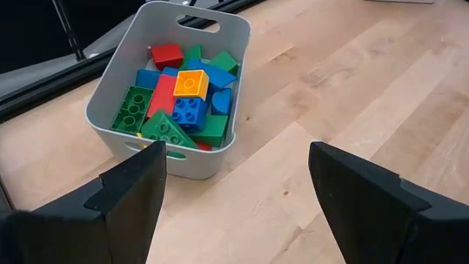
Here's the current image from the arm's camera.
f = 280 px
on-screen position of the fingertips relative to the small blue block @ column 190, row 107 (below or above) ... Below.
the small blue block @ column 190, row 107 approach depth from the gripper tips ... 0.198 metres.
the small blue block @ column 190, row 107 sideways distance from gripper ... Left by 0.034 metres.
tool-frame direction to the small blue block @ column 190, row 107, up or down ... Down.
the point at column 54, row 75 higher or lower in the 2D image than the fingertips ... Higher.
